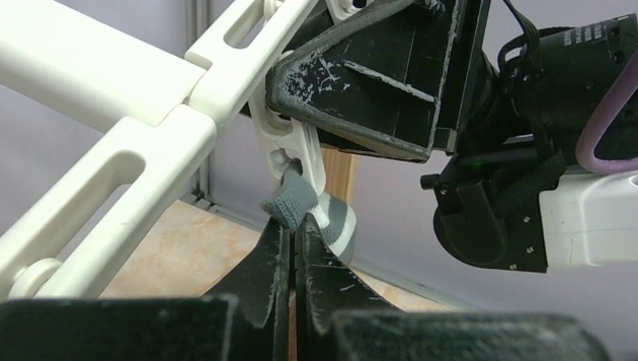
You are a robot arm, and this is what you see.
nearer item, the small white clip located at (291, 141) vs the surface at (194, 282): small white clip located at (291, 141)
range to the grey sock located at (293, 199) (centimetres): 14
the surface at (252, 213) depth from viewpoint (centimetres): 78
